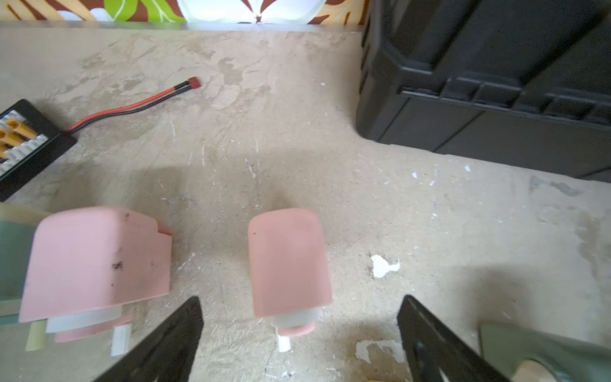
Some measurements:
What's the distance to the red-black lead at <120, 111> from the camera position? Report lengths in millimetres. Return JSON. -> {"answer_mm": 248}
how far away is the pink pencil sharpener at <287, 265> from the camera in this shot
Report lengths in millimetres. Return JSON. -> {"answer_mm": 141}
How far is the spot at <345, 187> from where the picture was taken? Report lengths in millimetres. Return JSON. -> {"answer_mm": 248}
So how far away from us is the spot at <331, 22> in this picture? Report lengths in millimetres. Return JSON. -> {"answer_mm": 365}
the depth at the spot at <374, 235>? Report lengths in millimetres. Return JSON. -> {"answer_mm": 232}
